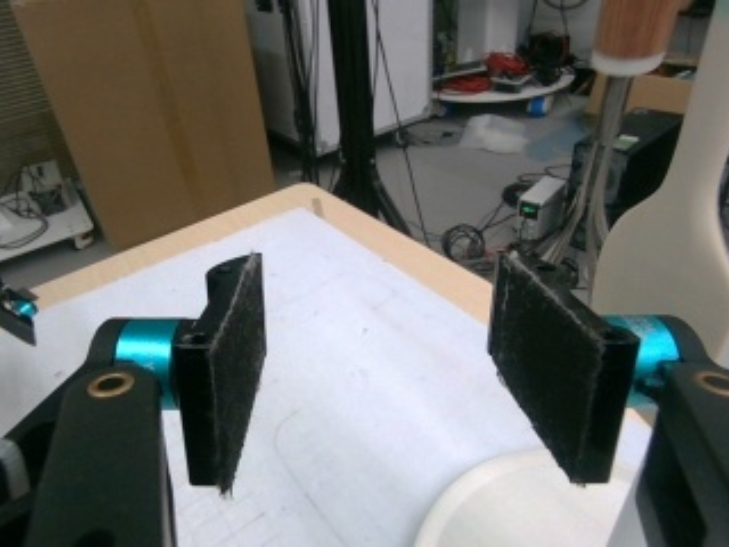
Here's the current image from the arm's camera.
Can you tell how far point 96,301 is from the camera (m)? 0.564 metres
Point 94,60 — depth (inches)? 61.8 inches
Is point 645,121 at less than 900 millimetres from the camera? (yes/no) no
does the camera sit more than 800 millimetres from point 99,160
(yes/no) yes
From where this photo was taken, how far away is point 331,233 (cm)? 65.1 centimetres
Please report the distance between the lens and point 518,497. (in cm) 33.2 centimetres
